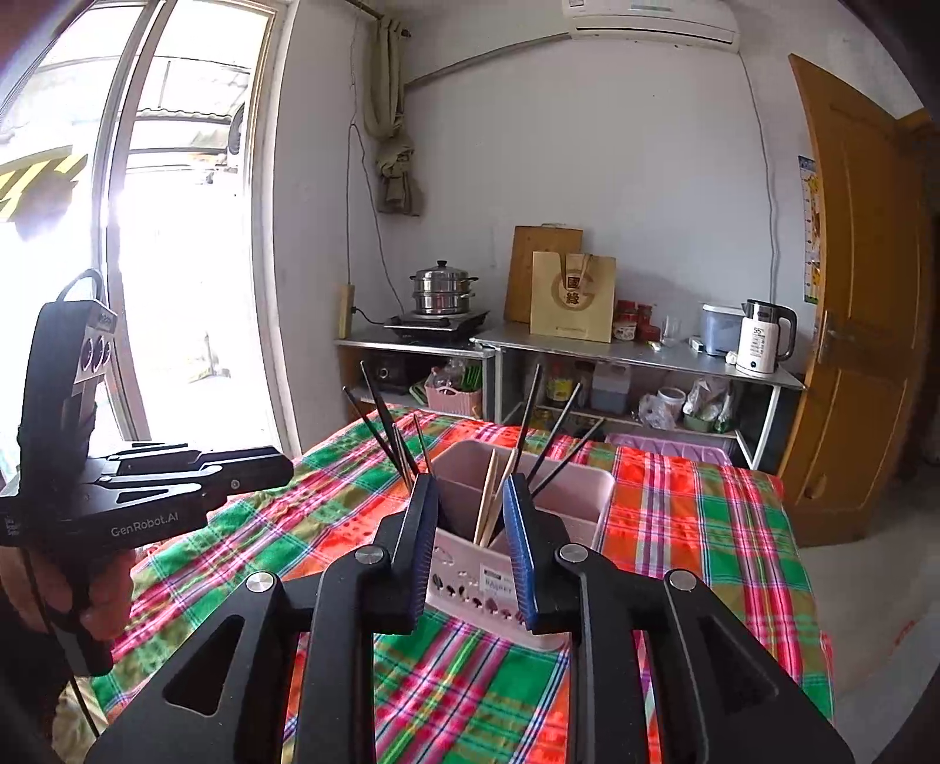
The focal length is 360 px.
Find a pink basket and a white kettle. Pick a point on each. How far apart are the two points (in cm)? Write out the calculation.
Pink basket: pixel (445, 401), depth ≈ 139.9 cm
White kettle: pixel (758, 348), depth ≈ 86.2 cm
Offset across the image ≈ 102.0 cm
Depth offset = 139.9 − 86.2 = 53.7 cm
Distance = √(offset across the image² + depth offset²) = √(102.0² + 53.7²) = 115.3 cm
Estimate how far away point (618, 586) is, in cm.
6.7
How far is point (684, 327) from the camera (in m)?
1.336
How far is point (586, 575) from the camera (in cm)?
7.0
